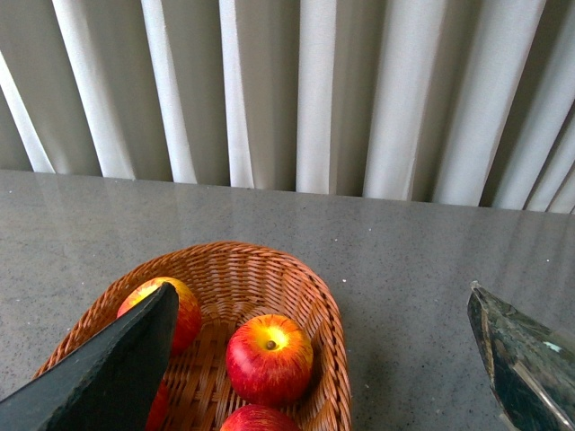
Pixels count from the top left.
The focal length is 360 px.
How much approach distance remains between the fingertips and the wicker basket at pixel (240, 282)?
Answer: 24.9 cm.
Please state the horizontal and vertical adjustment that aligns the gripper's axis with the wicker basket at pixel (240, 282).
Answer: 6.3 cm to the left, 20.3 cm down.
